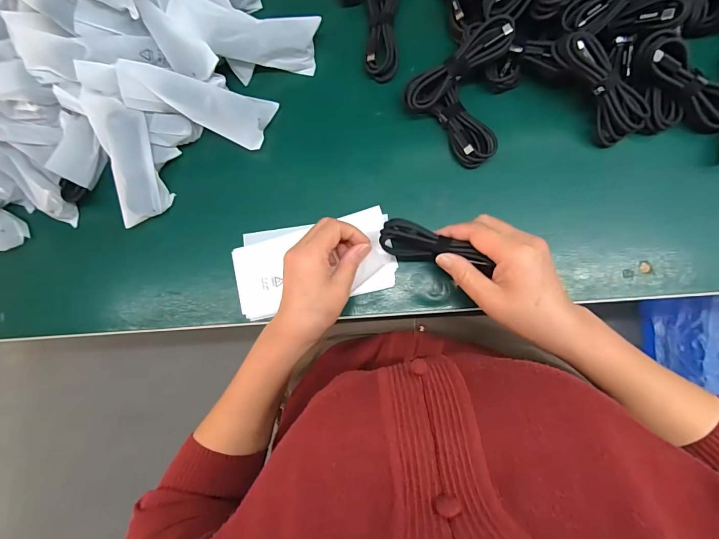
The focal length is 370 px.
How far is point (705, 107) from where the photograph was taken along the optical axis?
0.356 meters

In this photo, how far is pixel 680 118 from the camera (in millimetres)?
366

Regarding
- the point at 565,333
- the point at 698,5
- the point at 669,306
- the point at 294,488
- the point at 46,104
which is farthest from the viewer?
the point at 669,306

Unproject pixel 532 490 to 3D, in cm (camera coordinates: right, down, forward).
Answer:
(8.7, 11.1, 19.2)

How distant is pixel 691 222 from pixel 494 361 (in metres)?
0.271

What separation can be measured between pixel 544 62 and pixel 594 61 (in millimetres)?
40

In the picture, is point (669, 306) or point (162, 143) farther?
point (669, 306)

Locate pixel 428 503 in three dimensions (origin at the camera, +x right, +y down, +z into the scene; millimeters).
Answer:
(34, 118, 190)

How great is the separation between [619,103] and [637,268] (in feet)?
0.511

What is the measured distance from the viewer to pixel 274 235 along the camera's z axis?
0.419 m

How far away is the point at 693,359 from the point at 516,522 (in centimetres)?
94.9

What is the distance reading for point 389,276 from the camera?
0.385m

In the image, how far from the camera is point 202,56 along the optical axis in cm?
37.6

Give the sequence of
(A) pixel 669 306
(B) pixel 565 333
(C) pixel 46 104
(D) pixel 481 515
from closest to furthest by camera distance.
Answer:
(D) pixel 481 515 < (B) pixel 565 333 < (C) pixel 46 104 < (A) pixel 669 306

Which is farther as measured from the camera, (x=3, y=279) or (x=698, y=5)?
(x=3, y=279)

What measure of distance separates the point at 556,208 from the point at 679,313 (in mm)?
757

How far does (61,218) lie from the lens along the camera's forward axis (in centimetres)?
41.9

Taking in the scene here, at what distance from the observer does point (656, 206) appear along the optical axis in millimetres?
380

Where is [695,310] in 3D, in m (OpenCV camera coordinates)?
(0.745, 0.090, 0.865)

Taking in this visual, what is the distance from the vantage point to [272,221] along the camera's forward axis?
0.421 metres

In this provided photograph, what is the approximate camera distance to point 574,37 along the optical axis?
337 mm

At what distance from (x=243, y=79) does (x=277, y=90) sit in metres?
0.041

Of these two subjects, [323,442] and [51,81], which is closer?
[323,442]
